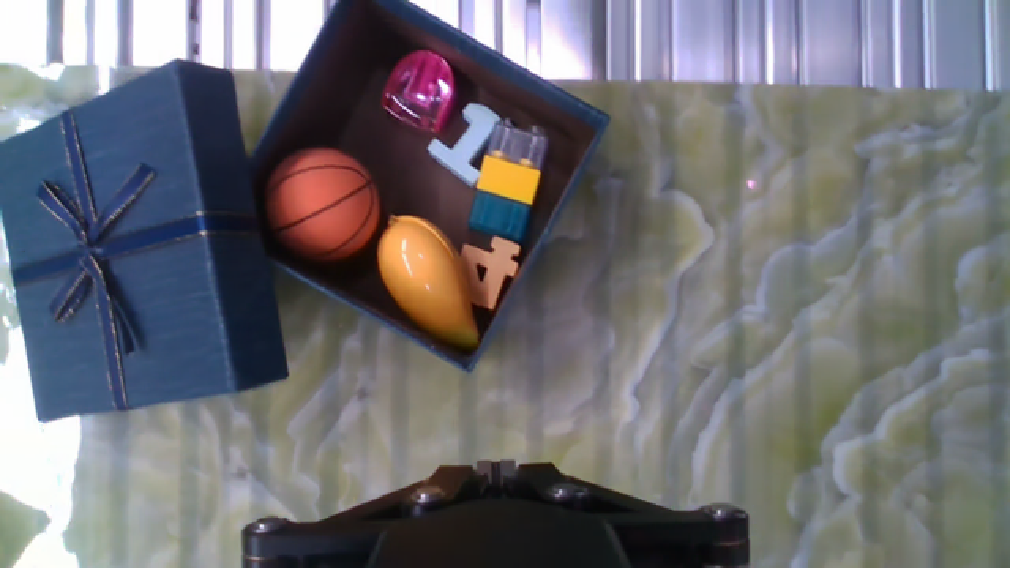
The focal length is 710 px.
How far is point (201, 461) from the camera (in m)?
0.414
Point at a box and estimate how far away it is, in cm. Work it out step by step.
Pixel: (145, 278)
Edges: (109, 93), (165, 400)
Size in the image = sqrt((165 - 109)^2 + (400 - 93)^2) = 312 px
True size ≈ 14.8 cm
Distance from the camera = focal length * true size / size in the image = 710 * 14.8 / 312 = 33.7 cm
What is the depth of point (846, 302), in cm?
43.2
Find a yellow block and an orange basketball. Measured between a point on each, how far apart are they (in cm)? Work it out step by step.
Yellow block: pixel (510, 180), depth ≈ 39.4 cm
Orange basketball: pixel (321, 188), depth ≈ 36.1 cm
Gap across the image ≈ 9.6 cm
Depth gap = 39.4 - 36.1 = 3.3 cm
Total distance = sqrt(gap across the image^2 + depth gap^2) = sqrt(9.6^2 + 3.3^2) = 10.2 cm
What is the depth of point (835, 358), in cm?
43.0
